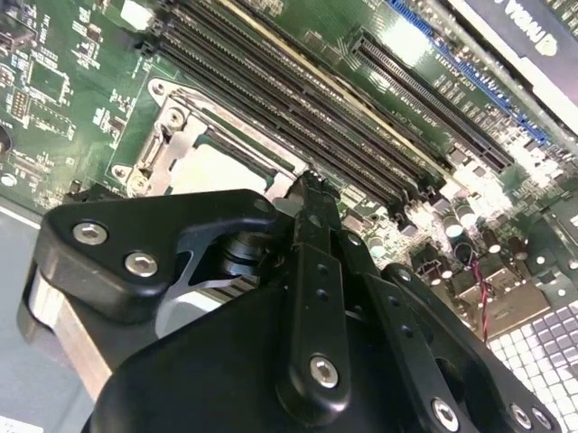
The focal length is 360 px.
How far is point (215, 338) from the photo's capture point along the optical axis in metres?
0.07

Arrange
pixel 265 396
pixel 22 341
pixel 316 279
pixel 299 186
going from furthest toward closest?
pixel 22 341, pixel 299 186, pixel 316 279, pixel 265 396

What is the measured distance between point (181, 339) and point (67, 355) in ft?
0.10

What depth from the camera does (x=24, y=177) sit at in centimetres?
20.1

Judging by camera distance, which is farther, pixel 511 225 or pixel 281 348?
pixel 511 225

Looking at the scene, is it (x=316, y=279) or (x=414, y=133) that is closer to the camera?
(x=316, y=279)

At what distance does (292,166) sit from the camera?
0.18 metres

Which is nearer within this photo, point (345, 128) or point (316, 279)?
point (316, 279)

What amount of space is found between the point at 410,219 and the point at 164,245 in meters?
0.13

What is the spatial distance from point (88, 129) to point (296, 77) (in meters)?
0.11

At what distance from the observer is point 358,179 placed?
0.18 m

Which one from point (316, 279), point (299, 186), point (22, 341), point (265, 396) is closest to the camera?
point (265, 396)

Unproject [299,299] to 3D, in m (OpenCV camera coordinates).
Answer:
(0.003, 0.018, 0.077)

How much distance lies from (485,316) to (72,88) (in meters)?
0.24

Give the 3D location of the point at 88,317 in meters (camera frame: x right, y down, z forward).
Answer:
(-0.037, 0.019, 0.067)

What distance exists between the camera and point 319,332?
2.77 inches

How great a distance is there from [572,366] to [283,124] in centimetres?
16.8

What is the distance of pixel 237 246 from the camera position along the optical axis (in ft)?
0.35

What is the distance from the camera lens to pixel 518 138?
16.1 centimetres

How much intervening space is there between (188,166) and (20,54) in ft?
0.29

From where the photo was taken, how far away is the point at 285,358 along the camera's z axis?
0.209 ft

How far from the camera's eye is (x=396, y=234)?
0.660 feet

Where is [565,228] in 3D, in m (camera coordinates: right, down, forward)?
(0.133, 0.007, 0.169)
